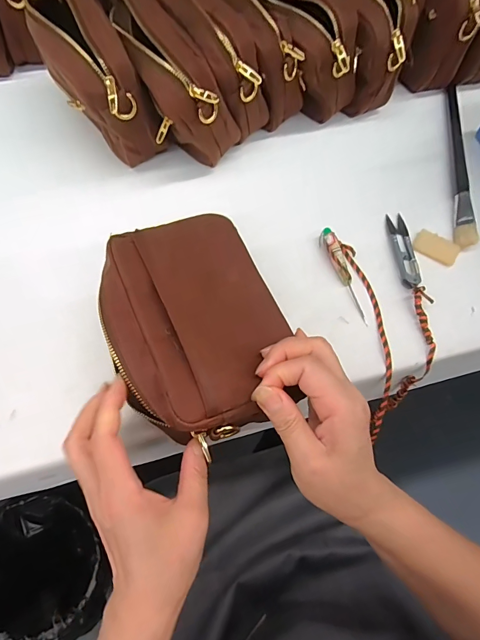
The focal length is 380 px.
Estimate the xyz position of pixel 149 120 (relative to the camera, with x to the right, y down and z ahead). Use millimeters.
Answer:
(-98, -207, 427)

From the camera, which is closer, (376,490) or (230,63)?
(376,490)

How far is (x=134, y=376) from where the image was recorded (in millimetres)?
255

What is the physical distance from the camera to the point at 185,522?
0.226m

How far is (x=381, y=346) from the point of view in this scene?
368 mm

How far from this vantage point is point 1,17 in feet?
1.681

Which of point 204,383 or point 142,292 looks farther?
point 142,292

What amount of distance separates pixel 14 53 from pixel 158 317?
1.672 ft

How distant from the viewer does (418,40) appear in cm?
56.2

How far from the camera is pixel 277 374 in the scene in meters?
0.250

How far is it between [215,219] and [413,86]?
42.6 cm

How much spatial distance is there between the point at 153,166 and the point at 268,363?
0.334 meters

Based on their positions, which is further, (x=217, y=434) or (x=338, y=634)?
(x=338, y=634)

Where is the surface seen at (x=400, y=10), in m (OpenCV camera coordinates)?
(0.174, -0.332, 0.471)

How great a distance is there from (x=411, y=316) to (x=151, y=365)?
0.892ft

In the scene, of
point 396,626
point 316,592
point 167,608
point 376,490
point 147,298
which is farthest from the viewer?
point 316,592

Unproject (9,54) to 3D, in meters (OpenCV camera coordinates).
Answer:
(-0.315, -0.353, 0.548)

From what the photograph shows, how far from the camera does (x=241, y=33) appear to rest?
41.6 cm

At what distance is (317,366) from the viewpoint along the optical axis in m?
0.249

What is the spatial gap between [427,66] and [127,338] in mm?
572

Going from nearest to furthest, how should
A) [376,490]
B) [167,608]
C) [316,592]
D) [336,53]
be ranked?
[167,608] < [376,490] < [316,592] < [336,53]

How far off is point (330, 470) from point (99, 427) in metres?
0.149

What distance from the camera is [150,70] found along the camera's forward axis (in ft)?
1.283
